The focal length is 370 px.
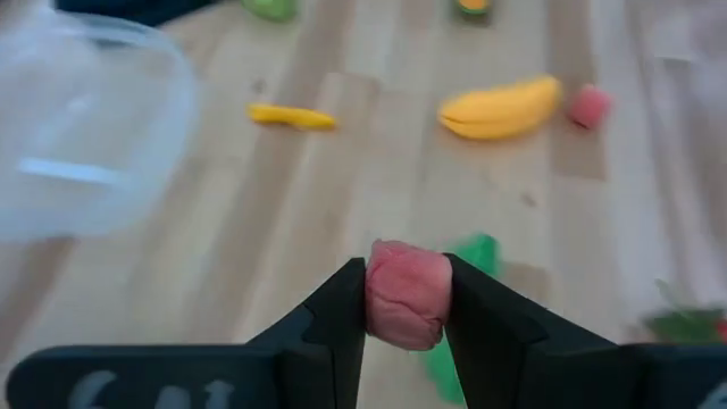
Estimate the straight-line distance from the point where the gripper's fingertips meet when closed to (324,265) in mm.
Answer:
135

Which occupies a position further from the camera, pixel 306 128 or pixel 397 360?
pixel 306 128

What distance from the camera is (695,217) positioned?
246 mm

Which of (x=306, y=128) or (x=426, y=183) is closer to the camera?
(x=426, y=183)

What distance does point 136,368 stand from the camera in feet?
0.12

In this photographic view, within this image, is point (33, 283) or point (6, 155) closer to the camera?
point (33, 283)

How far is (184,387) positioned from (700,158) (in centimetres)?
35.5

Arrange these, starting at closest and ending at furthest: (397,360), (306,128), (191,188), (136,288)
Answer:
(397,360) → (136,288) → (191,188) → (306,128)

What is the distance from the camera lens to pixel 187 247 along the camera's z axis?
0.24 metres

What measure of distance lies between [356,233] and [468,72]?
6.94 inches

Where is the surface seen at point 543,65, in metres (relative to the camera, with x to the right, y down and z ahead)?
(0.152, -0.124, 0.316)

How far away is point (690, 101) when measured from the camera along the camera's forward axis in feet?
0.96

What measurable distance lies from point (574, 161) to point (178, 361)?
293 millimetres

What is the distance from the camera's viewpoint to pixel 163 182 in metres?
0.27

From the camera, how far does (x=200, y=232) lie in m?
0.25

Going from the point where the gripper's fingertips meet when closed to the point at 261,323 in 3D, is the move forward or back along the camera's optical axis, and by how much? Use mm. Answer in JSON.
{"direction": "forward", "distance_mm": 112}

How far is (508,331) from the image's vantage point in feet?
0.21

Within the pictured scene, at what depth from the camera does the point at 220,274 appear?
23.6 centimetres

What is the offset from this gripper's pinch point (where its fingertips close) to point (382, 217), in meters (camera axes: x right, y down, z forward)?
(0.000, -0.013, 0.143)

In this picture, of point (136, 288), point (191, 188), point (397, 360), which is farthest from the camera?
point (191, 188)

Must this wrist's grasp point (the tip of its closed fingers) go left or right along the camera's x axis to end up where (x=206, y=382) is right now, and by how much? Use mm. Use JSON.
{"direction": "left", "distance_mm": 26}

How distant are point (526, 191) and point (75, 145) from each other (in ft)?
1.12

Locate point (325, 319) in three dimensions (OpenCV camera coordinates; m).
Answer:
(-0.008, 0.020, 0.067)

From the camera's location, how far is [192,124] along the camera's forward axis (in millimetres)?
294

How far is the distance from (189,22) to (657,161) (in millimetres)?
422

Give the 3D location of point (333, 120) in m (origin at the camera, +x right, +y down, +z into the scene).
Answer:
(-0.026, -0.068, 0.286)

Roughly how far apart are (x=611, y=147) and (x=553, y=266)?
0.371ft
